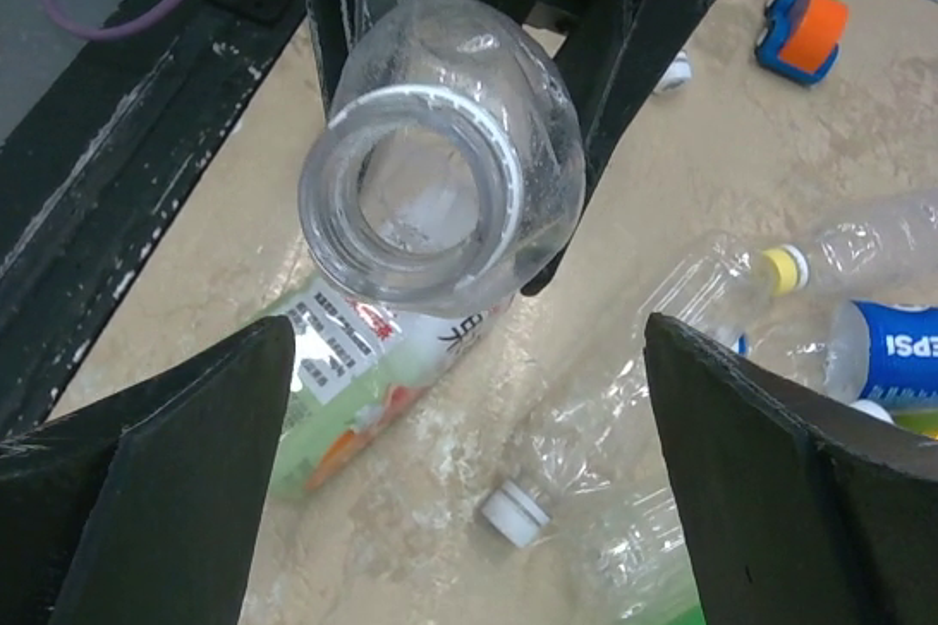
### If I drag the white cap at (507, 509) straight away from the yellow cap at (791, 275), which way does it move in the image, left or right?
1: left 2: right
1

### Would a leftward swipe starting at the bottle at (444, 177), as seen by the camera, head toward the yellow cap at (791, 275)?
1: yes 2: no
2

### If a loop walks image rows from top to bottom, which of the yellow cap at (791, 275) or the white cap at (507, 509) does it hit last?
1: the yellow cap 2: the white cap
2

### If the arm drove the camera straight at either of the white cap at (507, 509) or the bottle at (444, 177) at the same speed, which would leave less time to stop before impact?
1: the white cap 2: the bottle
2

